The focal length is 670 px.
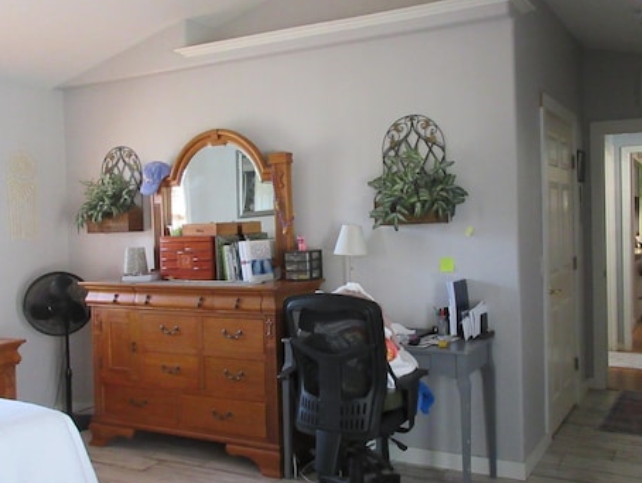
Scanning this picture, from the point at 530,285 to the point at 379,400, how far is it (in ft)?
4.02

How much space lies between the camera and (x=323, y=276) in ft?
12.9

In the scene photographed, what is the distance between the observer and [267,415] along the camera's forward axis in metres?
3.66

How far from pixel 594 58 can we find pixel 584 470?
3.02m

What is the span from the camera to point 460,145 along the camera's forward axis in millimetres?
3499

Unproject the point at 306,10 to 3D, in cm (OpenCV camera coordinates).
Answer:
(-9, -139, 402)

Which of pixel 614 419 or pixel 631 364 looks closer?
pixel 614 419

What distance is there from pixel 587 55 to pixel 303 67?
2326 millimetres

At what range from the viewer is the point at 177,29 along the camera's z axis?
4.31 m

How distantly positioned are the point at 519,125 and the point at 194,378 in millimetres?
2302

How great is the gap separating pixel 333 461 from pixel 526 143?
6.26 ft

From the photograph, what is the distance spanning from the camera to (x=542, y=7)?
381 centimetres

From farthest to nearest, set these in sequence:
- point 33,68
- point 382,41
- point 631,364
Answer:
point 631,364, point 33,68, point 382,41

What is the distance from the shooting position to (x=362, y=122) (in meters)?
3.80

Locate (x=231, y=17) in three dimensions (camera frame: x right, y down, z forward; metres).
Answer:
(-0.57, -1.42, 4.29)

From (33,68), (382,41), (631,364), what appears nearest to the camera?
(382,41)

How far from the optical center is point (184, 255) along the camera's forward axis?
164 inches

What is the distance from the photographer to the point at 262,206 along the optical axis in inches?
161

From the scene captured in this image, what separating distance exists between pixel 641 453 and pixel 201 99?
340cm

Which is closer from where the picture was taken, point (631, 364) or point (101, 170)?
point (101, 170)

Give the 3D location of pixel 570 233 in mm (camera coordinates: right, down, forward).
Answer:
(1734, -59, 4522)

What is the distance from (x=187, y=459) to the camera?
397cm

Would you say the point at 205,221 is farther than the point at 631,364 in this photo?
No
